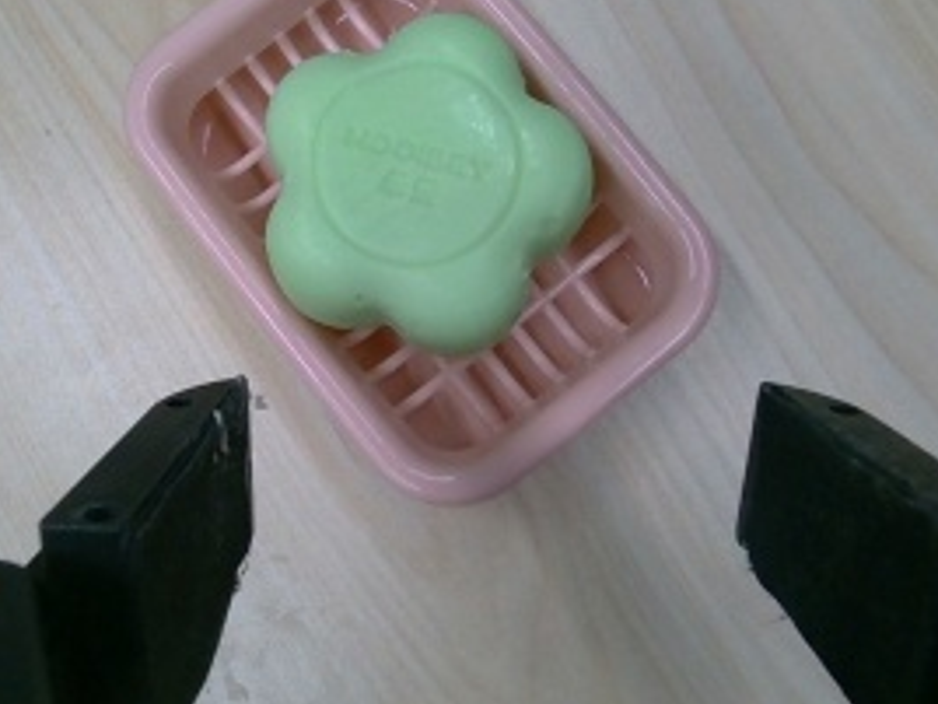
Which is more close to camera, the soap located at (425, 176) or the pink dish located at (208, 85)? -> It's the soap.
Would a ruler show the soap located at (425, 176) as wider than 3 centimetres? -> yes
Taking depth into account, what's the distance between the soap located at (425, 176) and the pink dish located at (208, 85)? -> It's about 65 millimetres.
